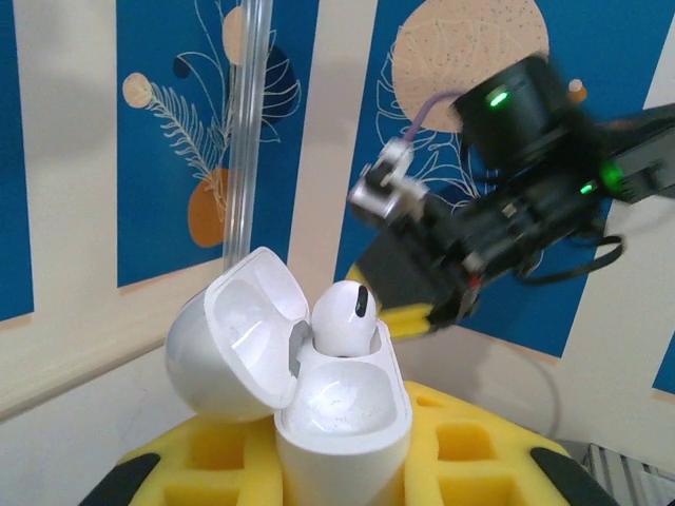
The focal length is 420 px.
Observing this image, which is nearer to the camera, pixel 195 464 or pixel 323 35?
pixel 195 464

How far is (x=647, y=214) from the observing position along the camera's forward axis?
578 mm

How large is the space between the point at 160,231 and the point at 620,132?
670 millimetres

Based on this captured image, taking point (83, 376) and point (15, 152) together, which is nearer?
point (15, 152)

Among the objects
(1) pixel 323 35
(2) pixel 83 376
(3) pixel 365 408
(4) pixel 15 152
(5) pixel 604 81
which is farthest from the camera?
(1) pixel 323 35

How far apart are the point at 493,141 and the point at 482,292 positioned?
1.499ft

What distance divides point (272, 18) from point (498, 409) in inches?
32.45

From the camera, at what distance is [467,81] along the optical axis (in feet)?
2.142

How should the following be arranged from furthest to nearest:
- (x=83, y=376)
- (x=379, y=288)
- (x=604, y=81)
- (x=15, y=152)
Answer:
1. (x=83, y=376)
2. (x=604, y=81)
3. (x=15, y=152)
4. (x=379, y=288)

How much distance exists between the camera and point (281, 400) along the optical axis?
0.199 ft

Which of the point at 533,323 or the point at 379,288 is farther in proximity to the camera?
the point at 533,323

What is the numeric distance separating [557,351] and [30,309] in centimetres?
77.8

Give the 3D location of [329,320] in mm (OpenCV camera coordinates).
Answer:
(-2, 14, 85)

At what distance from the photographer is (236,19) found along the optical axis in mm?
759

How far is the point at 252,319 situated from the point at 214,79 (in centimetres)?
78.1

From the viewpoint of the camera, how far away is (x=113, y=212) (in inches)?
24.72

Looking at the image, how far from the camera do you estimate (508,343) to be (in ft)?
2.270

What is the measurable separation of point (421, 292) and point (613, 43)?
0.549 metres

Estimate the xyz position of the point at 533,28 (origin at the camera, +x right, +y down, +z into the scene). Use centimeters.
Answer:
(28.6, -32.8, 60.2)

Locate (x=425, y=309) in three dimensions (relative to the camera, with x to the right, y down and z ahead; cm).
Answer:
(5.4, 3.5, 25.4)

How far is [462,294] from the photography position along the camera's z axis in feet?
0.847

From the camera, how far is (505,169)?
0.951 ft

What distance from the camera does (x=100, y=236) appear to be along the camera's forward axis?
0.619 meters
